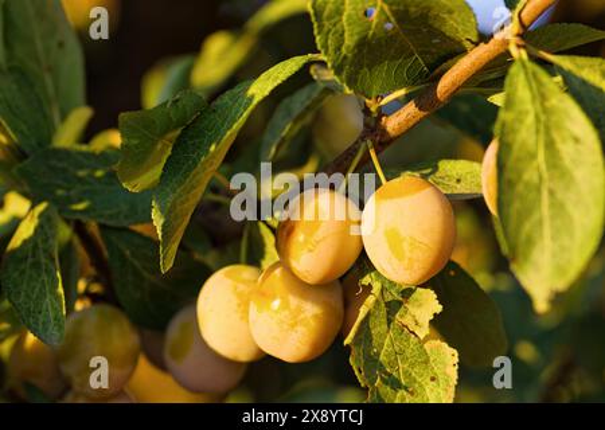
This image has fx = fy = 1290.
the green leaf @ 207,152 depth from viewpoint (meters): 0.350
the fruit stem @ 352,167 longest visible dimension (meters): 0.016
